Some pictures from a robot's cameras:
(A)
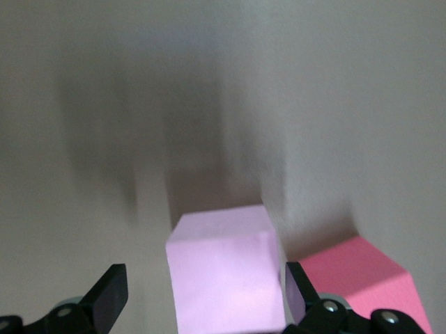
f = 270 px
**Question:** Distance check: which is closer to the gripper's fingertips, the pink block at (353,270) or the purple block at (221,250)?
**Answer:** The purple block.

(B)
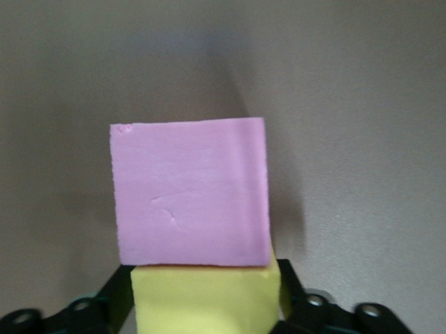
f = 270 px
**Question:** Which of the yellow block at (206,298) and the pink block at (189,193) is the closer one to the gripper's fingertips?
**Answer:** The yellow block.

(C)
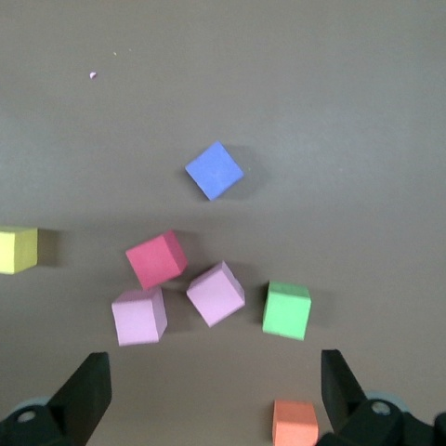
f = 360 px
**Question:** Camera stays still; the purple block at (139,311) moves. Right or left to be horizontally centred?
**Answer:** Right.

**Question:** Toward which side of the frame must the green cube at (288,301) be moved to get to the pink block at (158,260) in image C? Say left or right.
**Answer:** Left.

